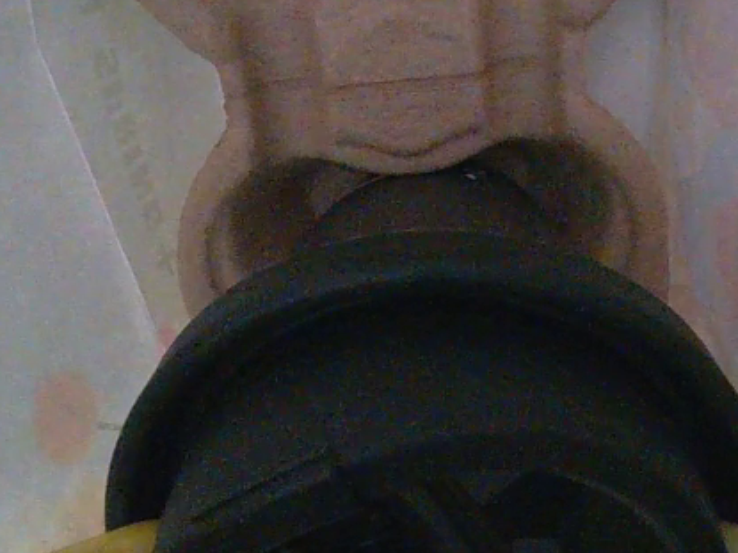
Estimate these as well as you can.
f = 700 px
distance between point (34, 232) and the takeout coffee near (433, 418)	6.7 inches
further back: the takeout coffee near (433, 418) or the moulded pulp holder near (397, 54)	The moulded pulp holder
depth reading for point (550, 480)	2.6 inches
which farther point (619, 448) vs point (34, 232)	Point (34, 232)
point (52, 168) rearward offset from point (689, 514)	5.0 inches
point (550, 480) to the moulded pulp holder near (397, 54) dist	3.5 inches
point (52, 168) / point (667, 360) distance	6.7 inches
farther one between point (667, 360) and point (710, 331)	Point (710, 331)
